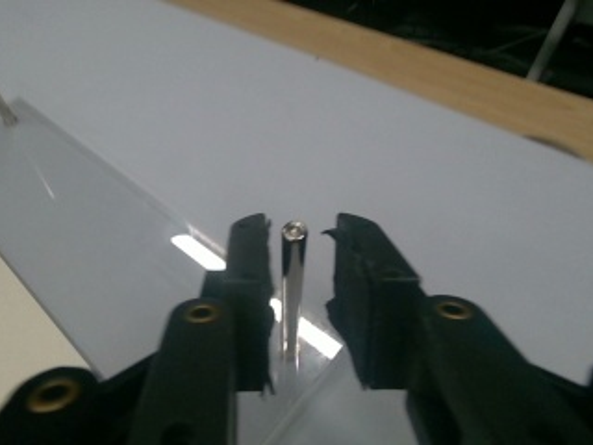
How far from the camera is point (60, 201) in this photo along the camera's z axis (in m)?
0.19

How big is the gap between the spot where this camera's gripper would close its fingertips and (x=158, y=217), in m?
0.10

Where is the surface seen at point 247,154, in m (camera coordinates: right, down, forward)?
(-0.027, -0.036, 0.215)

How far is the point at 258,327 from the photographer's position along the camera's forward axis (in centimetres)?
7.3

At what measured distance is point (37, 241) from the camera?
17.1 cm

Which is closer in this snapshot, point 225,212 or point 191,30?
point 225,212

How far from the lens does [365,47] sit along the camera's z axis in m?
0.34

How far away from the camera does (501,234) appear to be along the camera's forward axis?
18.5cm

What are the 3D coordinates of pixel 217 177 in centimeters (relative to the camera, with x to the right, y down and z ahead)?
(-4.0, -2.3, 20.3)

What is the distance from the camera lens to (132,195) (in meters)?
0.19

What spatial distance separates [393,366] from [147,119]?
209mm

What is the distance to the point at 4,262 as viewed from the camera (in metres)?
0.16

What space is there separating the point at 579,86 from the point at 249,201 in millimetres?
1750

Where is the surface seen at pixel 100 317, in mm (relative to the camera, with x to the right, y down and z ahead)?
(-75, 37, 149)

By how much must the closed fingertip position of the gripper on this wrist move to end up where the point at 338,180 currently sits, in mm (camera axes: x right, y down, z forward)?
(20, -29, 92)

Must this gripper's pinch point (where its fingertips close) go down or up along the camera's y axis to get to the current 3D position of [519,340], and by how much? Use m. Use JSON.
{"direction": "down", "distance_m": 0.034}

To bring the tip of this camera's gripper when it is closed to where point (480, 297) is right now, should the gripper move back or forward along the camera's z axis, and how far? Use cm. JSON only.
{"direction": "forward", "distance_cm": 5.1}

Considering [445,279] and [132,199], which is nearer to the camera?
[445,279]

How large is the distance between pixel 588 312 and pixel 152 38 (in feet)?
1.04

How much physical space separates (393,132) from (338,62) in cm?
12.1

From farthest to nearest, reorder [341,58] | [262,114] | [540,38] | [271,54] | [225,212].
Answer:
[540,38] > [341,58] > [271,54] > [262,114] > [225,212]

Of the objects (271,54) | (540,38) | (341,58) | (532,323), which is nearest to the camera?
(532,323)

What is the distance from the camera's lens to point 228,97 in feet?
0.82

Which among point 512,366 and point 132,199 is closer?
point 512,366

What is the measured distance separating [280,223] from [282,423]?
0.09 m

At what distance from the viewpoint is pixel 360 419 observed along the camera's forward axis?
0.431 ft

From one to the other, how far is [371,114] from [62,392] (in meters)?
0.22
